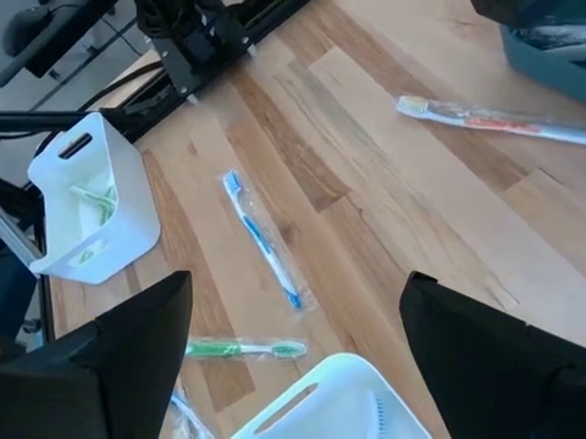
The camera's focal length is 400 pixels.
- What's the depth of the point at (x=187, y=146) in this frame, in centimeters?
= 52.2
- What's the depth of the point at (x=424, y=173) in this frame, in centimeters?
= 37.4
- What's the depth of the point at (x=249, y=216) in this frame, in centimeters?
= 43.2
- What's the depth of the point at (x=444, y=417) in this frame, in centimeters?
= 8.9
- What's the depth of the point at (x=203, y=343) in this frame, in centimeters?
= 38.7
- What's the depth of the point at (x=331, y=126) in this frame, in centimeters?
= 44.0
